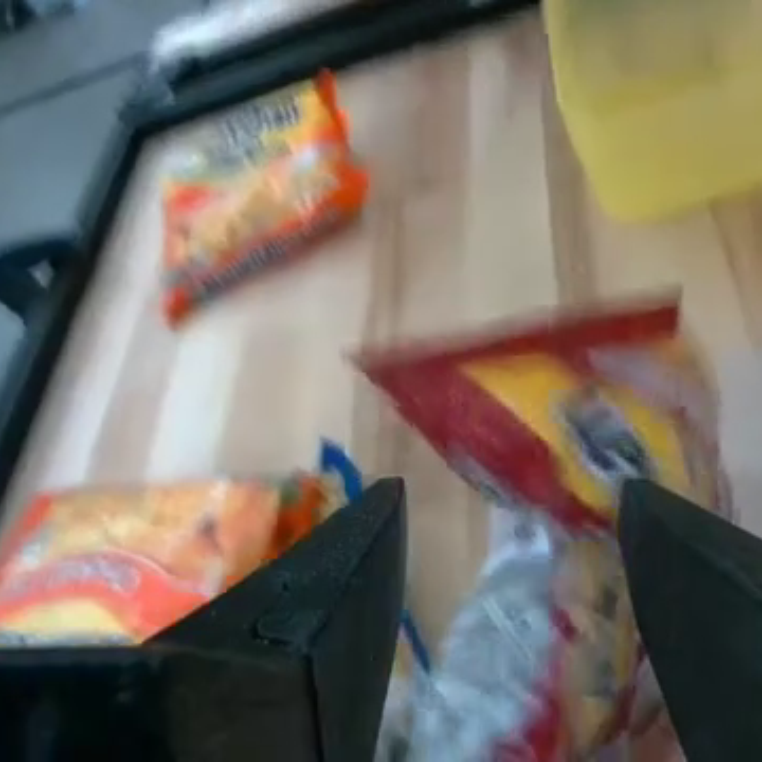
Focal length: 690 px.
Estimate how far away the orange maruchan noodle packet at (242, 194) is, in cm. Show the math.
True size ≈ 12.7 cm
Edges: (165, 239), (347, 134)
Apparent size = √((347 - 165)² + (239 - 134)²) = 210 px
Distance from the camera = focal length × true size / apparent size = 690 × 12.7 / 210 = 41.7 cm
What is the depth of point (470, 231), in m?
0.363
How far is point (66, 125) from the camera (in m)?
2.776
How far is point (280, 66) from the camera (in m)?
0.503
